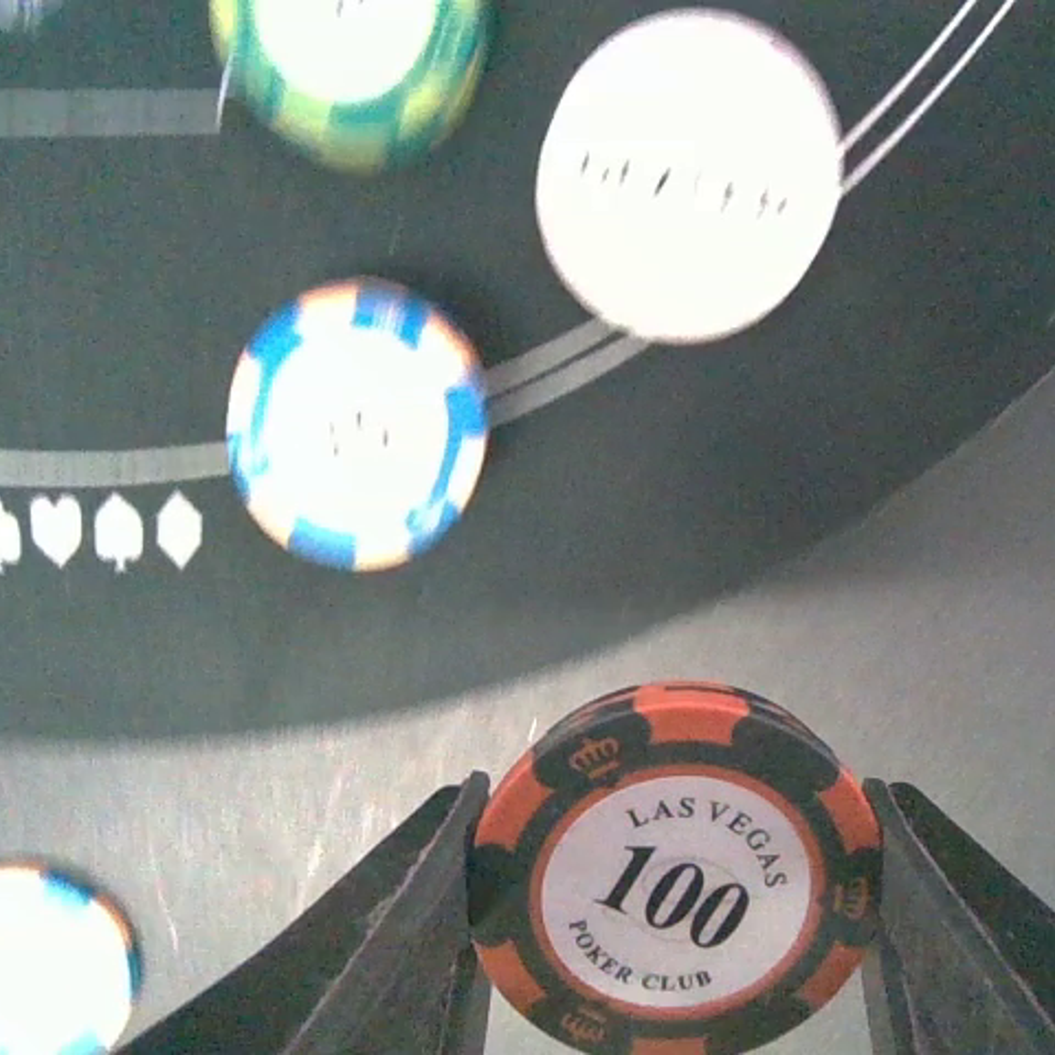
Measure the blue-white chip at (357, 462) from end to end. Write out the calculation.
Real size ≈ 4.6 cm
Opposite edges: (357, 280), (357, 570)
Size in the image = 570 - 280 = 290 px
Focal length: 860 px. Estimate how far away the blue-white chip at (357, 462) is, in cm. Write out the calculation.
Distance from the camera = focal length × real size / size in the image = 860 × 4.6 / 290 = 13.6 cm
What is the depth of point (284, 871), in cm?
16.3
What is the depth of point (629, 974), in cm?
8.5
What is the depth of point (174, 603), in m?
0.152
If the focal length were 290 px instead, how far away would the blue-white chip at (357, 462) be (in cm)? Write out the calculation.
Distance from the camera = focal length × real size / size in the image = 290 × 4.6 / 290 = 4.6 cm
